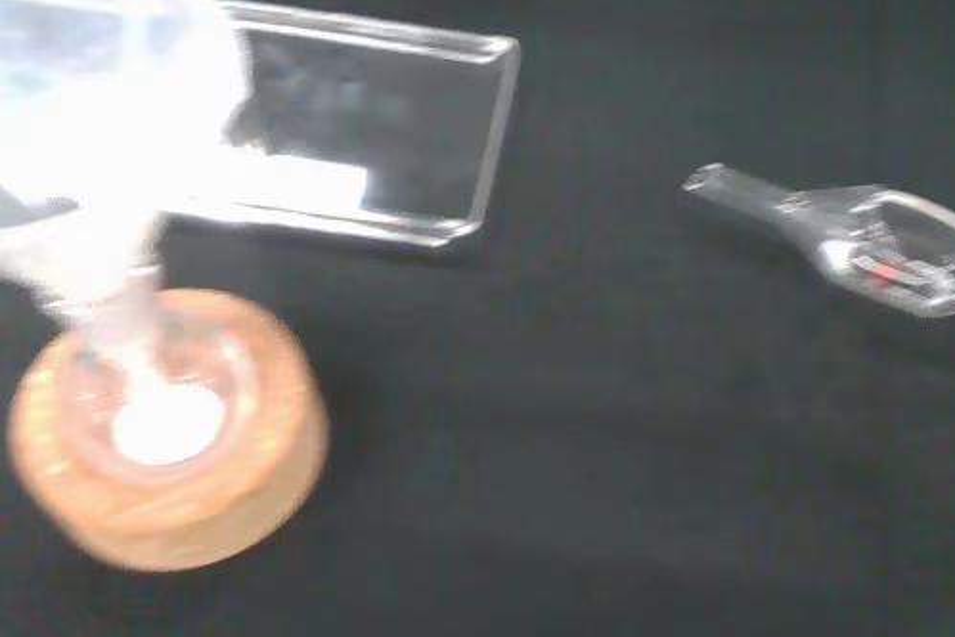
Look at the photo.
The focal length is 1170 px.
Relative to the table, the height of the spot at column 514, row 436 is 0 mm.
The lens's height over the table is 330 mm.
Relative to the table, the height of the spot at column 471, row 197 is 0 mm.
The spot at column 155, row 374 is 49 mm above the table.
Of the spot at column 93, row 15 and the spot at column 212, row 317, the spot at column 212, row 317 is lower.
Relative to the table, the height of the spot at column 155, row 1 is 150 mm.
